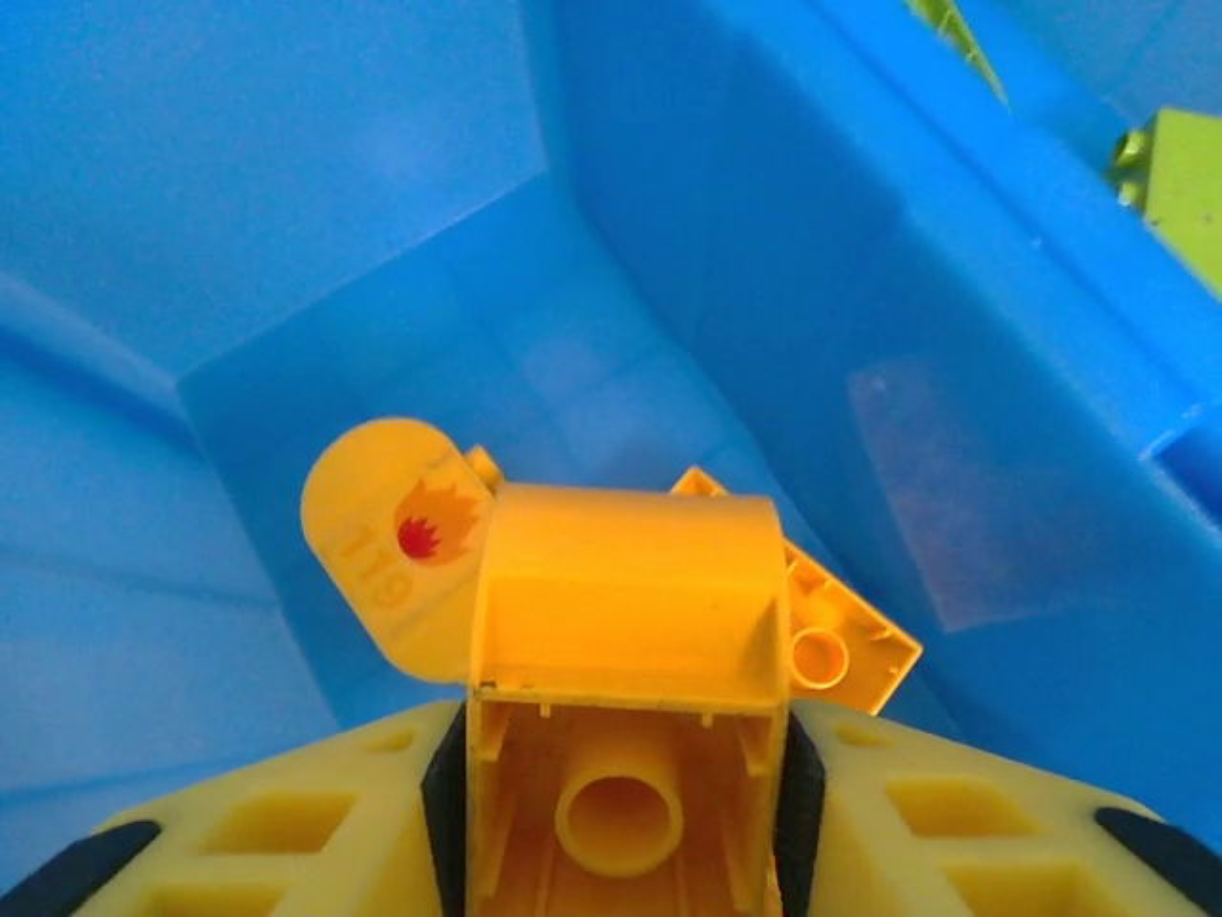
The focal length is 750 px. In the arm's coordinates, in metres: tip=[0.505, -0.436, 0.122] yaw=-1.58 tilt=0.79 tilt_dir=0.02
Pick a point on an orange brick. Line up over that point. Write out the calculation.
Orange brick: at (631, 574)
Where the gripper would land: (624, 736)
Gap right in the picture ≈ 0.002 m
Gap up in the picture ≈ 0.017 m
Picture right, in the arm's axes = (cos(yaw), sin(yaw)) = (cos(-1.58), sin(-1.58)) = (-0.009, -1.000)
Picture up, in the arm's axes = (-sin(yaw), cos(yaw)) = (1.000, -0.009)
Move = gap right · picture right + gap up · picture up = 0.002 · (-0.009, -1.000) + 0.017 · (1.000, -0.009) = (0.017, -0.002) m
Target = tip + move = (0.505, -0.436) + (0.017, -0.002) = (0.522, -0.438) m
Distance to move = √(0.017² + (-0.002)²) = 0.017 m
Lined up before moving (within 0.02 m)? 0.017 < 0.02, so yes
